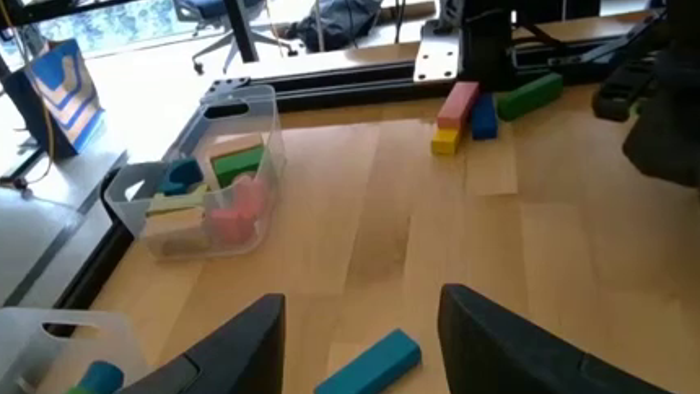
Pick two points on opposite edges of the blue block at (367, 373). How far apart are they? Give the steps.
Real span ≈ 2.9 cm
Edges: (355, 356), (381, 392)
Span in the image = √((381 - 355)² + (392 - 356)²) = 44 px
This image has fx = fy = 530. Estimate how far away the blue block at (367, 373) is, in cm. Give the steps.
Depth = focal length × real span / span in the image = 530 × 2.9 / 44 = 34.9 cm
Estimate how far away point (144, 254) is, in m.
0.536
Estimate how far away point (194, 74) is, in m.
3.270
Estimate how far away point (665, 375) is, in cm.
31.7
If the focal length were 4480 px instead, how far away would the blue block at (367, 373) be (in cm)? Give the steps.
Depth = focal length × real span / span in the image = 4480 × 2.9 / 44 = 295.3 cm
